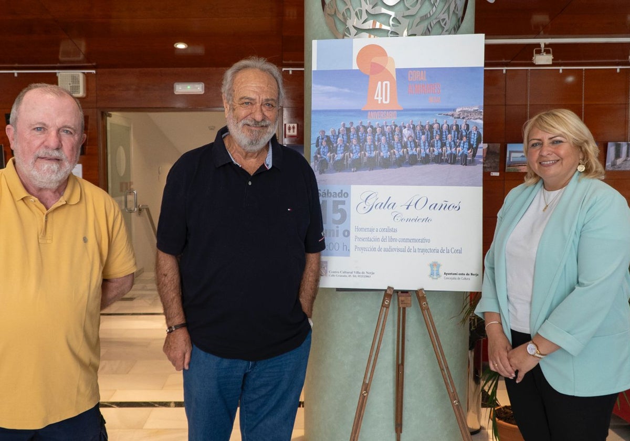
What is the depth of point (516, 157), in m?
6.148
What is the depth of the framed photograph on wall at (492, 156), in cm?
619.1
